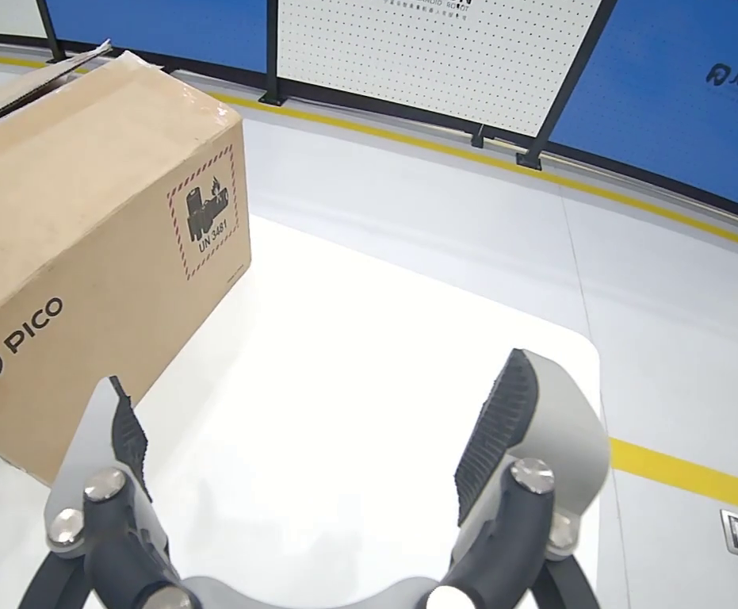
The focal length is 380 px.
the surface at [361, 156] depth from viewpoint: 1.90m
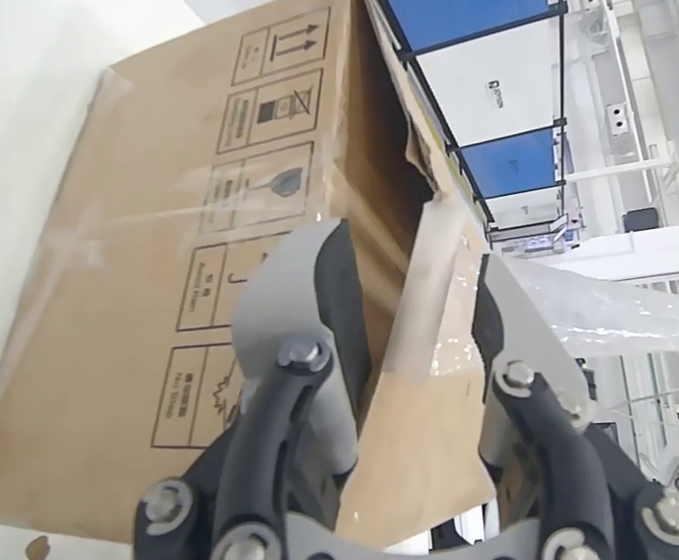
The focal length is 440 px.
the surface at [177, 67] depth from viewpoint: 0.23m
